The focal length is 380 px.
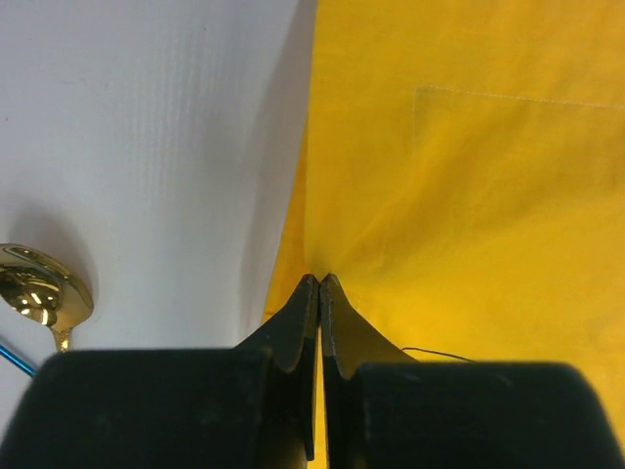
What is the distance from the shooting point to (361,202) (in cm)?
17.7

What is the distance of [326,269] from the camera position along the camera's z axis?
0.187 m

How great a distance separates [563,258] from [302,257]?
135 millimetres

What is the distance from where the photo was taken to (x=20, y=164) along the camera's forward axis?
0.562ft

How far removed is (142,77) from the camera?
158 mm

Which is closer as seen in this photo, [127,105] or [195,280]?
[127,105]

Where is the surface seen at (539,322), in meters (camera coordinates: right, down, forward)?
(0.123, 0.049, 0.209)

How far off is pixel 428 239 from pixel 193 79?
12.7 centimetres

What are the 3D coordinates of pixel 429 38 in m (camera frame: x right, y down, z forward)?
(0.045, -0.080, 0.154)

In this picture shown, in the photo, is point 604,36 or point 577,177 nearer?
point 604,36

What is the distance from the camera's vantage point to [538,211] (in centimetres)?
18.2

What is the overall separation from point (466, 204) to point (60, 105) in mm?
186

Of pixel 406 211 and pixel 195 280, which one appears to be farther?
pixel 195 280

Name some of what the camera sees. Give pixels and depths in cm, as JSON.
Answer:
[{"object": "yellow cloth", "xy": [459, 176], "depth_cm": 17.6}]

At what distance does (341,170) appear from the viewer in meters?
0.174

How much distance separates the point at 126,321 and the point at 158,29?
0.493ft

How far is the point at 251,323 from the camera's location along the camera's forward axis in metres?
0.216

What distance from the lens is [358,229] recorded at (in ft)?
0.592
